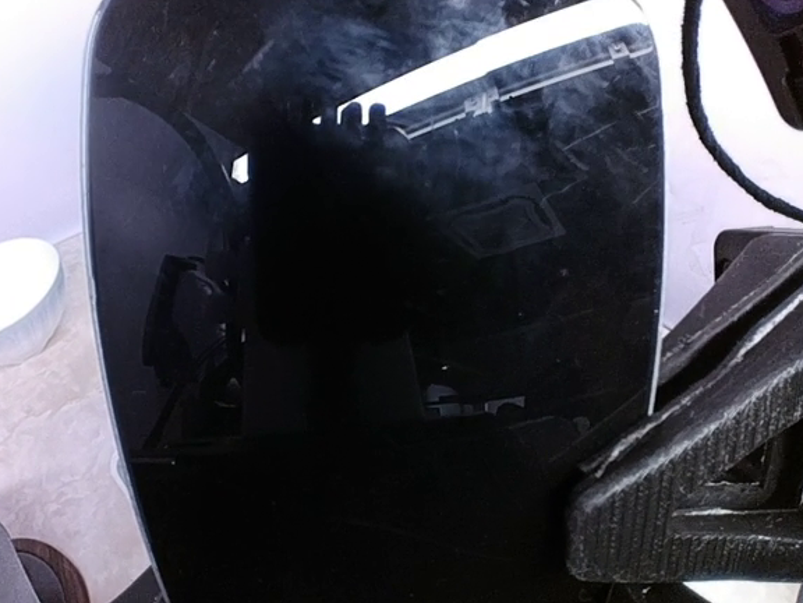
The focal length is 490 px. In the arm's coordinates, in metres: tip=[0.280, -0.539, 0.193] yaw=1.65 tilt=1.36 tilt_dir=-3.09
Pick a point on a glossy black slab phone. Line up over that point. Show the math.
Glossy black slab phone: pixel (378, 177)
Going straight down, the gripper lands at: (399, 537)
Offset right in the image ≈ -0.011 m
Offset up in the image ≈ 0.005 m
Image right, in the arm's axes = (cos(yaw), sin(yaw)) = (cos(1.65), sin(1.65)) = (-0.079, 0.997)
Image up, in the arm's axes = (-sin(yaw), cos(yaw)) = (-0.997, -0.079)
Move = offset right * image right + offset up * image up = -0.011 * (-0.079, 0.997) + 0.005 * (-0.997, -0.079) = (-0.004, -0.011) m
Target = tip + move = (0.280, -0.539) + (-0.004, -0.011) = (0.276, -0.550) m
Length of the move = sqrt((-0.004)^2 + (-0.011)^2) = 0.012 m
Lined up to begin with (within 0.02 m)? 0.012 < 0.02, so yes
